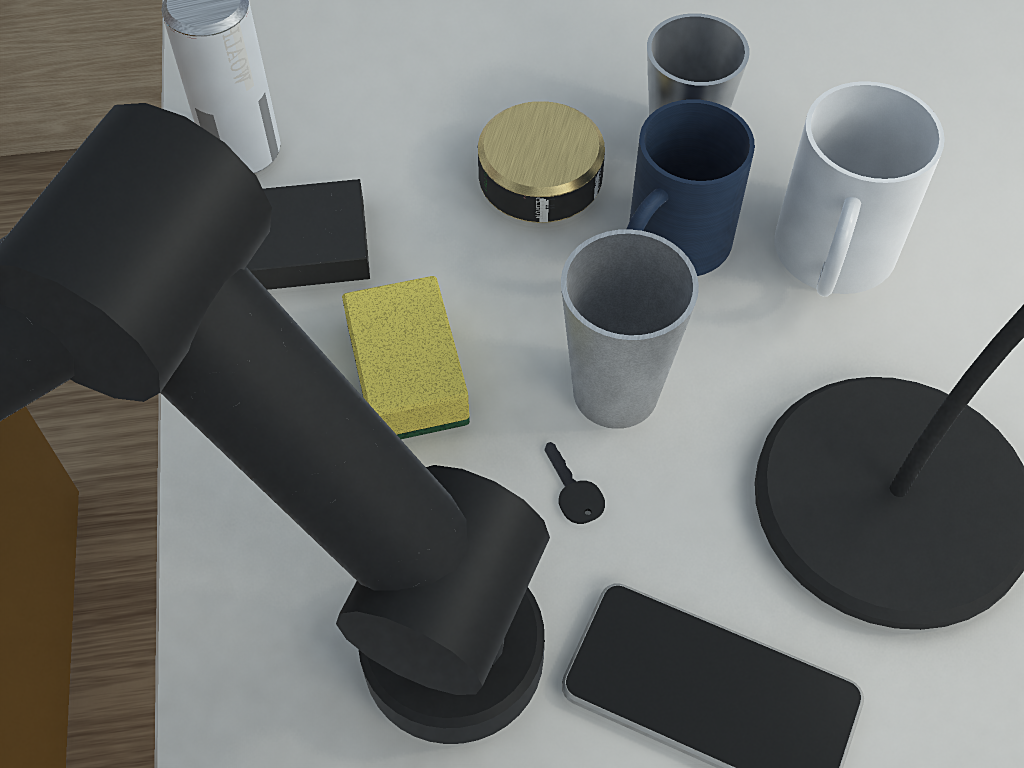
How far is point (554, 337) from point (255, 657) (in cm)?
26.9

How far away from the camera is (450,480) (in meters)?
0.59

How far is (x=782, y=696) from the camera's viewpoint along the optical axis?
2.206 feet

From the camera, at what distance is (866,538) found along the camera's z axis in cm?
71.1

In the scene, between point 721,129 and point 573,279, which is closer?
point 573,279

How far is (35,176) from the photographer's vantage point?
2.00m

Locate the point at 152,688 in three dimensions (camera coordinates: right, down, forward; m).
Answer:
(-0.441, 0.373, 1.561)

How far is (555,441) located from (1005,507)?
0.26 meters

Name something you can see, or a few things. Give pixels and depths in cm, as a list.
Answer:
- mug (694, 155): 82.8 cm
- sponge (407, 357): 75.6 cm

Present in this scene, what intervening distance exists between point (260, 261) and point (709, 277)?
0.950ft

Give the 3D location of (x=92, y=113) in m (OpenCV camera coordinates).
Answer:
(-0.650, -0.419, 1.972)

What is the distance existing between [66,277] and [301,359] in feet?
0.35

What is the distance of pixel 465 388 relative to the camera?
74.5 cm

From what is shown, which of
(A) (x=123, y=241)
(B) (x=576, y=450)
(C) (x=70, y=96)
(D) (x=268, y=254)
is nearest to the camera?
(A) (x=123, y=241)

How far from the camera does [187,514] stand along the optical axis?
0.74 m

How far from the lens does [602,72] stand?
930 millimetres

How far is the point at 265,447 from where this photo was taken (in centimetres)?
50.1

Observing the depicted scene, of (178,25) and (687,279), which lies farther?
(178,25)
